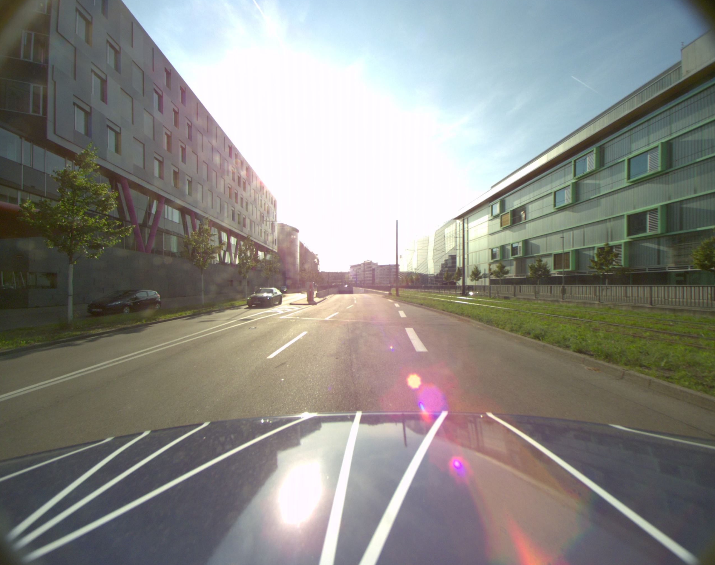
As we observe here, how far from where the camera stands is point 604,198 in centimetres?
3586

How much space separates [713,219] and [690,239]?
7.97ft

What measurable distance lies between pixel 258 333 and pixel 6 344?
6970 mm

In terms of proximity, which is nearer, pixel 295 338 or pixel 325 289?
pixel 295 338

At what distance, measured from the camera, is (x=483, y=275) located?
56227 mm

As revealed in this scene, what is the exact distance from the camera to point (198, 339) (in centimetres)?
827

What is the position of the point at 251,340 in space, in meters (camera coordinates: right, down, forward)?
(-3.24, 1.79, 7.79)

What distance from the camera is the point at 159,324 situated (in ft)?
37.0

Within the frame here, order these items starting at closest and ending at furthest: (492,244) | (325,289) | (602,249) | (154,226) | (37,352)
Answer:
(37,352), (154,226), (602,249), (325,289), (492,244)

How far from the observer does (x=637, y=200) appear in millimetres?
31841

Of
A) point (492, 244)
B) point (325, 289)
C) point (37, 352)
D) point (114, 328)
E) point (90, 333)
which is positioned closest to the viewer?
point (37, 352)

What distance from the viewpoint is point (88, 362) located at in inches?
229

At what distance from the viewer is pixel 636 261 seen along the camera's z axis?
105 feet

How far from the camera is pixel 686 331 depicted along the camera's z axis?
24.4 feet

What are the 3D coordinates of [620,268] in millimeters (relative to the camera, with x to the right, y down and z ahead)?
(31255, -1637, 29794)

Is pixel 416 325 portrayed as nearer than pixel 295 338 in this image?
No

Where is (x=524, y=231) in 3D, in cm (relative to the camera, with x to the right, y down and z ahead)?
(3454, -1051, 5209)

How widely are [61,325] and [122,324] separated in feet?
7.20

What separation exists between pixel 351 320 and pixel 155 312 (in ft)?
41.6

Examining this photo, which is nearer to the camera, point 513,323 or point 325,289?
point 513,323

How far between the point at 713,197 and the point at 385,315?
127 ft

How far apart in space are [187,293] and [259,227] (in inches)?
1238

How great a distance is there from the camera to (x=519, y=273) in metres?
53.3
